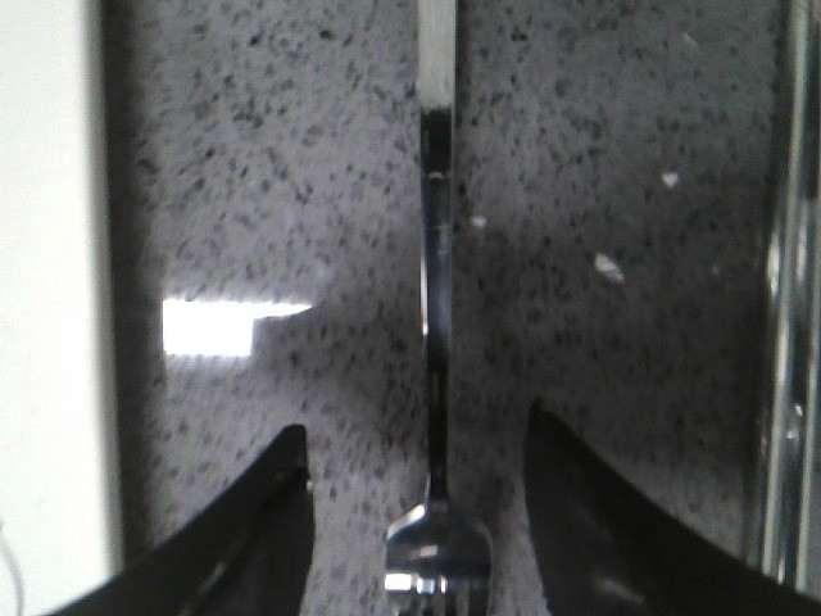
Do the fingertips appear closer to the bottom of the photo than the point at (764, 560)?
No.

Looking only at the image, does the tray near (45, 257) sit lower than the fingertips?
No.

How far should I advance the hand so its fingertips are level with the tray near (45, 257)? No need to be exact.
Approx. 4 centimetres.

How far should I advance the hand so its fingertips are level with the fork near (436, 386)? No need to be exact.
Approx. 3 centimetres.

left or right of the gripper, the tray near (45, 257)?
Left.

